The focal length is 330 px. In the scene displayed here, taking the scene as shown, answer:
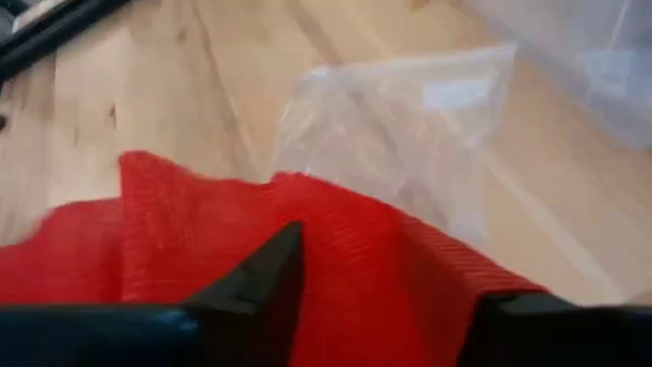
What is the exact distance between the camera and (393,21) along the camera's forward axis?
285 millimetres

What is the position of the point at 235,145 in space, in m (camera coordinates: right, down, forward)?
(-0.077, -0.031, 0.284)

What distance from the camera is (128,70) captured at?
391 millimetres

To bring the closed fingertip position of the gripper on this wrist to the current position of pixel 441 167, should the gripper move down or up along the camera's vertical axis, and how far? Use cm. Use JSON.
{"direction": "up", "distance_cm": 2.8}

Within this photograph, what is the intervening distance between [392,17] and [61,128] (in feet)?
1.28

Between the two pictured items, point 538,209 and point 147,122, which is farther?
point 147,122

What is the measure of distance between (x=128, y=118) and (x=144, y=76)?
57mm

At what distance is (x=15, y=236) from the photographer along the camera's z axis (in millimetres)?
329

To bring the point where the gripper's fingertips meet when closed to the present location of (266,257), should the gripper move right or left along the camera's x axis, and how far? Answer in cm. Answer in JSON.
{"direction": "left", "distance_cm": 2.4}

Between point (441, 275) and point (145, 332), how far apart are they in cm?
6.6

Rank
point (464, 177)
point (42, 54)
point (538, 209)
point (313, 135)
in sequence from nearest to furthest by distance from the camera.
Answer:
point (538, 209)
point (464, 177)
point (313, 135)
point (42, 54)

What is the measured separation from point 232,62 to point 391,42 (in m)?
0.16

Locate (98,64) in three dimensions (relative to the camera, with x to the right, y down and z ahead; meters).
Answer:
(-0.292, -0.151, 0.421)

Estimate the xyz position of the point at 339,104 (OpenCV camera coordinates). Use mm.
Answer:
(12, -62, 265)

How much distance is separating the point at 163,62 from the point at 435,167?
1.076 feet

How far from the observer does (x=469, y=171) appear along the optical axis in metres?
0.21

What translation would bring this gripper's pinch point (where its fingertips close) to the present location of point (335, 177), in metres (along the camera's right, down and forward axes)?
(-0.003, -0.021, 0.129)

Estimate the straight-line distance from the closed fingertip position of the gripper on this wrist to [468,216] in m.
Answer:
0.12

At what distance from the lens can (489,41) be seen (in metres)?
0.24

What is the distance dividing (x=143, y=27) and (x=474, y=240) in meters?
0.46

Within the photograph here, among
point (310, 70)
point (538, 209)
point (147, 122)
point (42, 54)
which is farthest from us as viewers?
point (42, 54)

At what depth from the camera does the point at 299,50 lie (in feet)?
1.01

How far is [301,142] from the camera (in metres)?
0.26

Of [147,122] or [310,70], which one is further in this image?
[147,122]

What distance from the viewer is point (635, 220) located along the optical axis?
168 mm

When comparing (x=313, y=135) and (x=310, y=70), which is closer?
(x=313, y=135)

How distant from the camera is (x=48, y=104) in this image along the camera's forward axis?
42.0 centimetres
